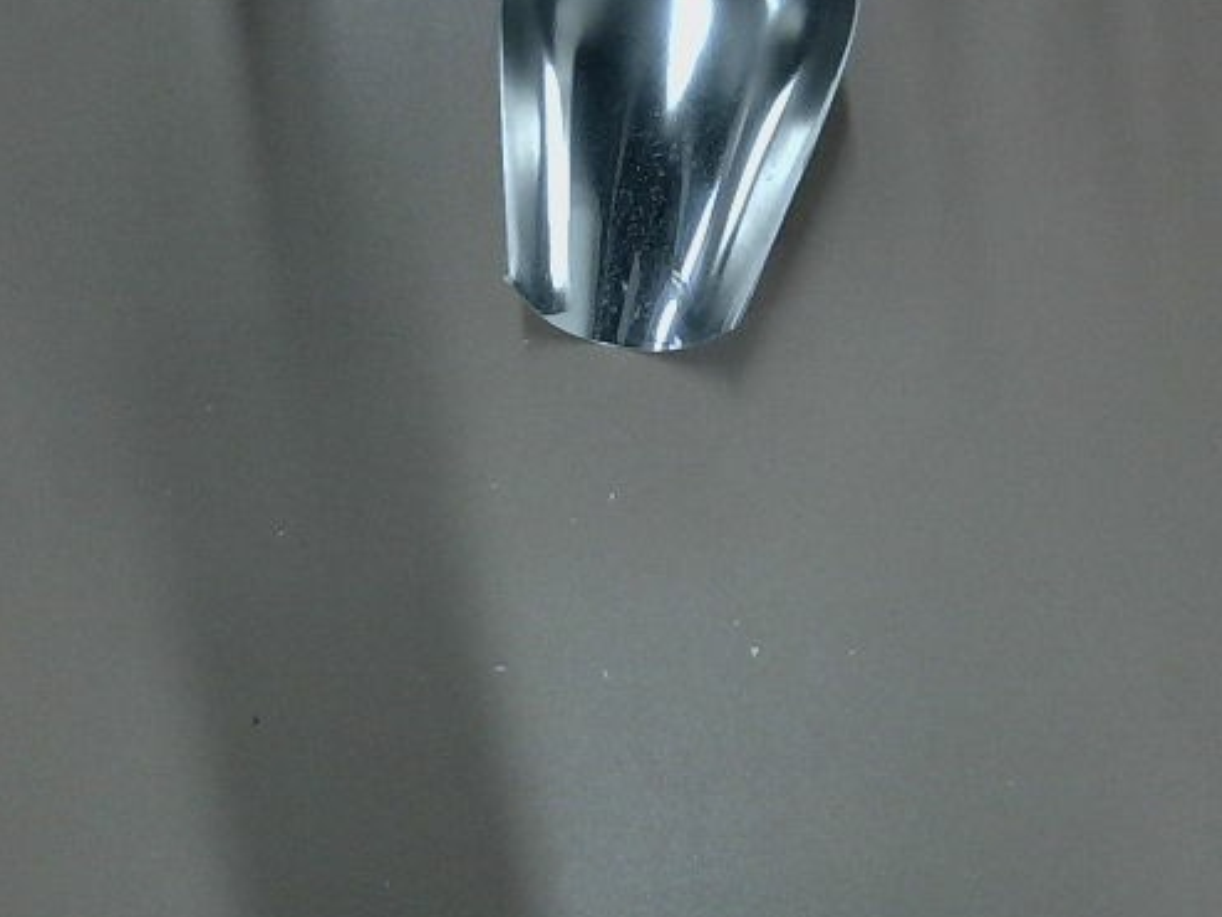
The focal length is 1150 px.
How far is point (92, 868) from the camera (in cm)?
35.3
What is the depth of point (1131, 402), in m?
0.35
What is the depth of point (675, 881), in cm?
35.5
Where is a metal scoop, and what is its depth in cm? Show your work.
Location: (680, 8)
Edges: (501, 68), (841, 68)
Apparent size = 841 − 501 = 340 px
Real size ≈ 9.5 cm
Depth = focal length × real size / apparent size = 1150 × 9.5 / 340 = 32.1 cm
